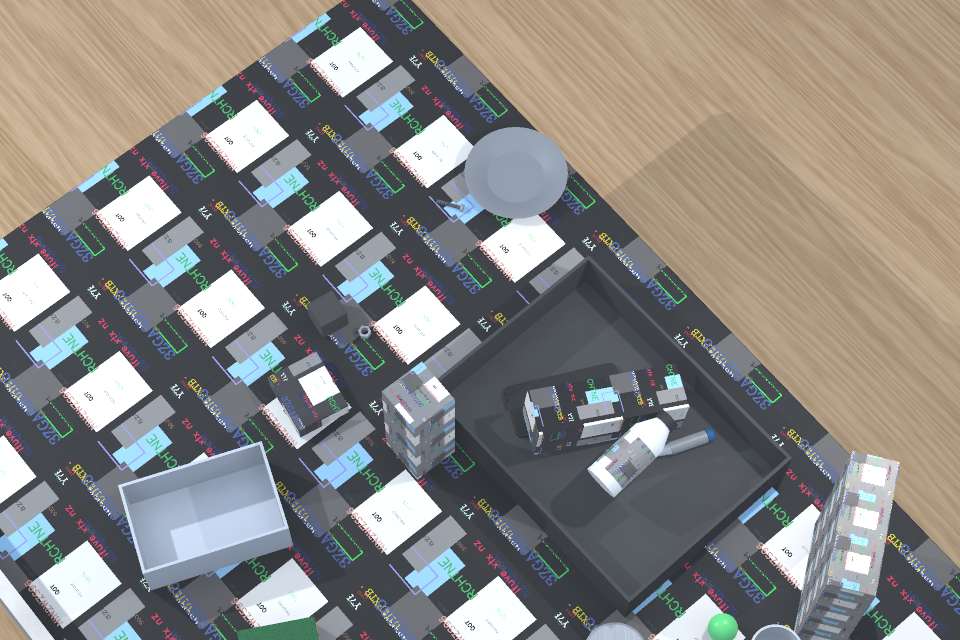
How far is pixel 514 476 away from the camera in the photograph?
2733mm

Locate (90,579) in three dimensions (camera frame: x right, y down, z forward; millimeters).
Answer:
(-521, 347, 2749)

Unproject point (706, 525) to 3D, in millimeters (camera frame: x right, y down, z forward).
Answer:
(307, 278, 2783)

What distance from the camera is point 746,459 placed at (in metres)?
2.82

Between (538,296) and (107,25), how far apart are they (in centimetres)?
135.9

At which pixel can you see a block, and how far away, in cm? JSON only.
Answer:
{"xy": [327, 314], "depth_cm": 286.1}

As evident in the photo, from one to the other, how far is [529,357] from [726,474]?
31.9cm

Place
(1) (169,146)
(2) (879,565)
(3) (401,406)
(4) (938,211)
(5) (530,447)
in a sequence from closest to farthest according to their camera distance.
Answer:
(2) (879,565) < (3) (401,406) < (5) (530,447) < (1) (169,146) < (4) (938,211)

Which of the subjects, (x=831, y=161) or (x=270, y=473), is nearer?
(x=270, y=473)

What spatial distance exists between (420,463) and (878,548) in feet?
2.08

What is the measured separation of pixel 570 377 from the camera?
285.9cm

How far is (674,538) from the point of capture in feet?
9.11

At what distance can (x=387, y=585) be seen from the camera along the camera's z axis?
2.75m

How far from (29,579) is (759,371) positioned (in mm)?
1039

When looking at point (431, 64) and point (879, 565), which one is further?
point (431, 64)

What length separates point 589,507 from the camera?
2.79m

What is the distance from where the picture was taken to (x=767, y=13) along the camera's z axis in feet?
12.63

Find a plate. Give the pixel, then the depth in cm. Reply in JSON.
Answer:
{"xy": [516, 172], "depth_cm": 299.5}

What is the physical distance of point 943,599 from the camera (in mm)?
2747
